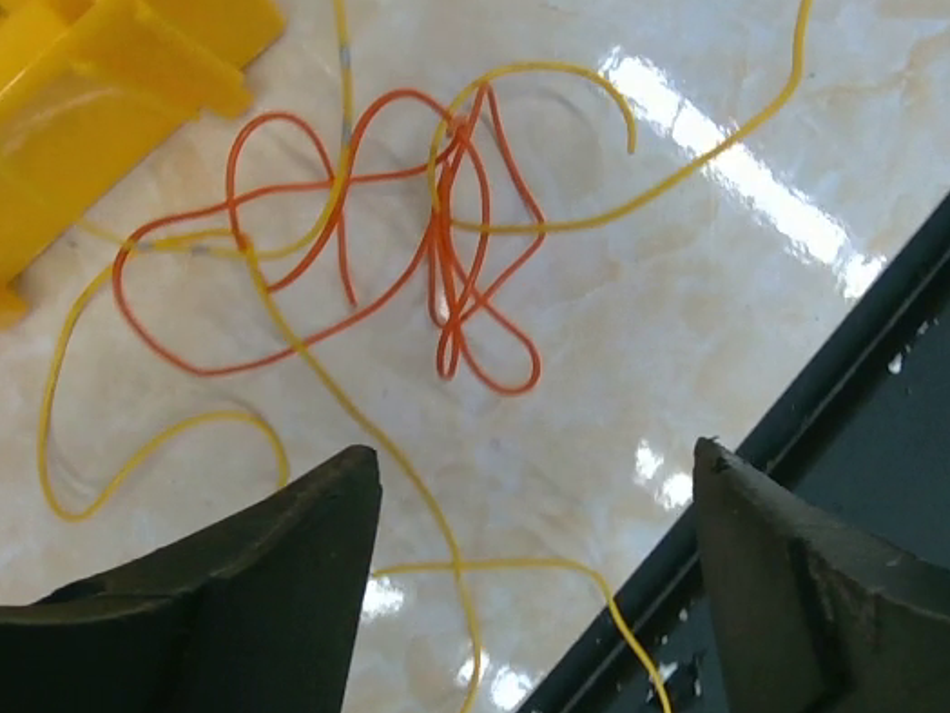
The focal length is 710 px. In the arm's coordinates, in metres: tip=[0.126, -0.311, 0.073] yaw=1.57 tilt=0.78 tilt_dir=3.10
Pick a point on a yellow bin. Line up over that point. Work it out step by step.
Yellow bin: at (86, 42)
Where the gripper would land: (527, 415)
Gap right in the picture ~ -0.079 m
Gap up in the picture ~ 0.081 m
Picture right, in the arm's axes = (cos(yaw), sin(yaw)) = (cos(1.57), sin(1.57)) = (0.001, 1.000)
Picture up, in the arm's axes = (-sin(yaw), cos(yaw)) = (-1.000, 0.001)
Move = gap right * picture right + gap up * picture up = -0.079 * (0.001, 1.000) + 0.081 * (-1.000, 0.001) = (-0.081, -0.079) m
Target = tip + move = (0.126, -0.311) + (-0.081, -0.079) = (0.045, -0.390) m
Distance to move = sqrt((-0.081)**2 + (-0.079)**2) = 0.113 m
Lined up already (within 0.02 m)? 0.113 >= 0.02, so no
